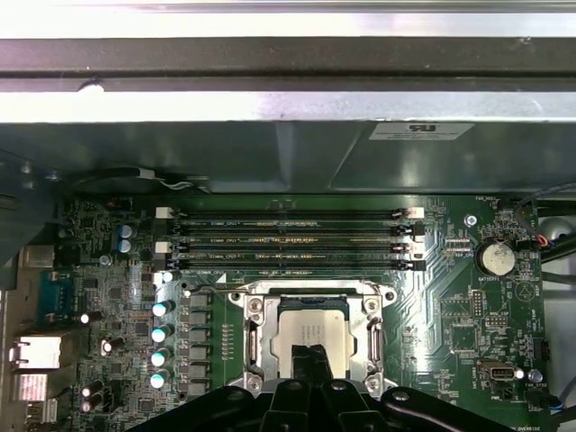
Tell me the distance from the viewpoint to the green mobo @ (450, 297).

Approximately 0.218 m.

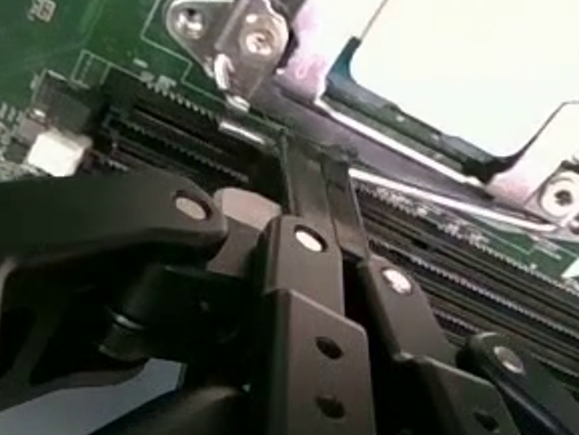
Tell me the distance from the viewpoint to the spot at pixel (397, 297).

Approximately 0.121 m.

